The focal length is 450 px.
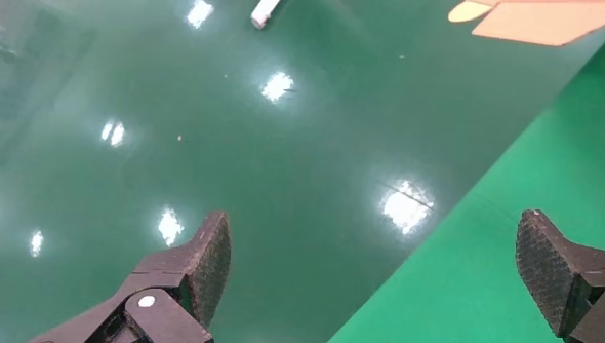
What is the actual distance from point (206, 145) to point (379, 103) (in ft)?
0.81

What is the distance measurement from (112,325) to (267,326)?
0.36 meters

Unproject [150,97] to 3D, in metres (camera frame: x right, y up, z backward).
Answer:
(-0.221, 0.108, -0.688)

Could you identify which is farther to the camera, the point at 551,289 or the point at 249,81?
the point at 249,81

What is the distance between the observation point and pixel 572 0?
31.6 cm

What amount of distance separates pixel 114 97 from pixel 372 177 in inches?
19.50

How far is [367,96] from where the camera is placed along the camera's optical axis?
0.45 m

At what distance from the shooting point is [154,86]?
687 mm

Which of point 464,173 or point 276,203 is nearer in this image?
point 464,173

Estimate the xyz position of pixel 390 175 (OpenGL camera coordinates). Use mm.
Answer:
(81, -4, -405)

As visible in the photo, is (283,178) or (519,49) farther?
(283,178)

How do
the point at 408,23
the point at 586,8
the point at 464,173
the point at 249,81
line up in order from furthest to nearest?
the point at 249,81
the point at 408,23
the point at 464,173
the point at 586,8

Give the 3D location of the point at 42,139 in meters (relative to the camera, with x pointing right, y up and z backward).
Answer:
(-0.441, 0.053, -0.812)

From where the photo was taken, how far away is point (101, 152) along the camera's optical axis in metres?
0.71

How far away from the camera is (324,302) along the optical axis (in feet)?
1.34

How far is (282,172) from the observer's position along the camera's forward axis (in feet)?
1.60

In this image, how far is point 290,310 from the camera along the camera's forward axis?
43.0 cm

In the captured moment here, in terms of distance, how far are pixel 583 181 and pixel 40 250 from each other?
0.74 m

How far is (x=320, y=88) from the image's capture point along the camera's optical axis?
48.7 cm

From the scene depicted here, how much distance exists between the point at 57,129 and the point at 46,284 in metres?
0.27

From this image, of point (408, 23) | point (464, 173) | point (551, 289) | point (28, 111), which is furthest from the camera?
point (28, 111)

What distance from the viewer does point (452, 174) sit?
0.36 meters

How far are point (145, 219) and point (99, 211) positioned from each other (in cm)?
10.0
